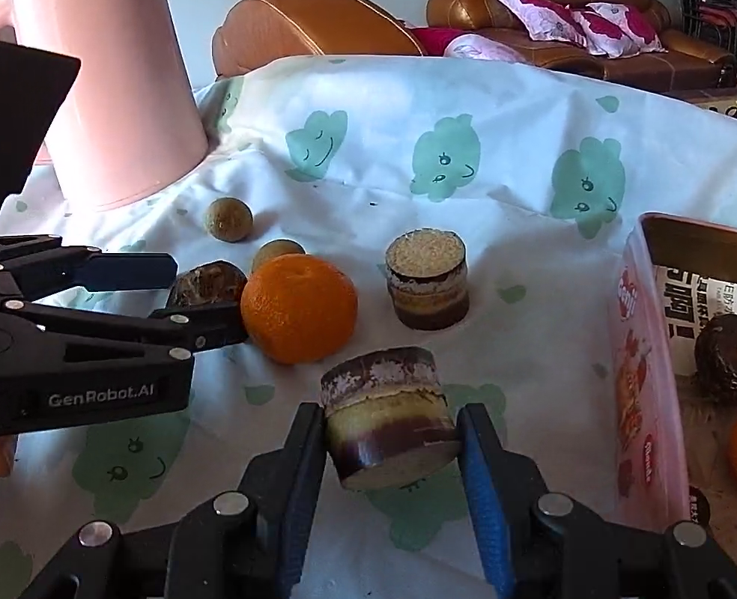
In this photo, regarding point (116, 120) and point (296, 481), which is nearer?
point (296, 481)

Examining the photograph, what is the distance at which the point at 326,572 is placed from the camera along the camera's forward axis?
0.120 metres

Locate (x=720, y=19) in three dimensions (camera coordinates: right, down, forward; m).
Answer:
(2.706, -2.198, 2.275)

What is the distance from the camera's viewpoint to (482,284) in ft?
0.676

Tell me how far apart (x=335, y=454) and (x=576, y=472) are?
0.276 ft

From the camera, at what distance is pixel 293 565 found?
7.5 cm

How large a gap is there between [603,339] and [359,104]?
8.80 inches

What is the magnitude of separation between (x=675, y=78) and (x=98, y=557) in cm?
295.7

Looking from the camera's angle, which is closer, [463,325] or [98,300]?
[463,325]

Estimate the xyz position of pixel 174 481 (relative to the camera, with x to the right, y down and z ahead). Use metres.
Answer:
(-0.071, 0.066, 0.147)

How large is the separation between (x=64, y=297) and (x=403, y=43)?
1.076 m

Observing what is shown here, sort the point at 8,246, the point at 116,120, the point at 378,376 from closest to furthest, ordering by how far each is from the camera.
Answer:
1. the point at 378,376
2. the point at 8,246
3. the point at 116,120

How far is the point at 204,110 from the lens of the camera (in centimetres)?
39.4

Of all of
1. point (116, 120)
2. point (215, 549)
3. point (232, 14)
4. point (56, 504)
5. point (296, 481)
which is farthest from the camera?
point (232, 14)

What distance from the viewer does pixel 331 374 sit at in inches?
4.60

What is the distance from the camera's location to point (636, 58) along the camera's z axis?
1.942m

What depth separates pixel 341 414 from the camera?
11.0cm

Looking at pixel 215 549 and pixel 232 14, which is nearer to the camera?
pixel 215 549

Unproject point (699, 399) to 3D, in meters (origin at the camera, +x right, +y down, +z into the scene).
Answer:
(0.132, 0.041, 0.147)

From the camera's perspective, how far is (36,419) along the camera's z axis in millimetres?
98

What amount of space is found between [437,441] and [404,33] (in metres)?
1.190

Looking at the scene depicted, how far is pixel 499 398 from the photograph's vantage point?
0.530ft

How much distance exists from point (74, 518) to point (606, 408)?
20.5cm
